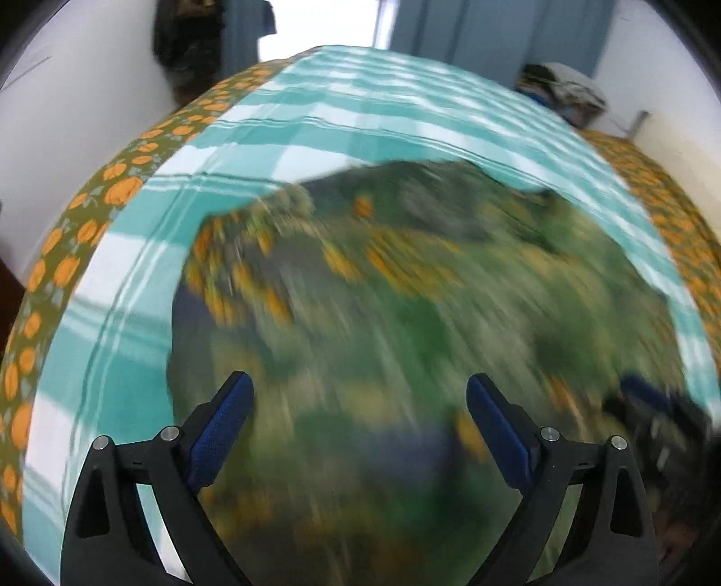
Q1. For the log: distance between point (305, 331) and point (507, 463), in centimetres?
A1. 10.5 cm

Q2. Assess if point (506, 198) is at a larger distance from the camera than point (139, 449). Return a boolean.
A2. True

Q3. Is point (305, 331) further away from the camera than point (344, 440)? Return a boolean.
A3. True

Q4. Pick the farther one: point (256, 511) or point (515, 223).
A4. Point (515, 223)

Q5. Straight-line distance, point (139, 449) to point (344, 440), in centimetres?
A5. 8.2 cm

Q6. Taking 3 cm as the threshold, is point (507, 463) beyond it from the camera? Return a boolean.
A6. True

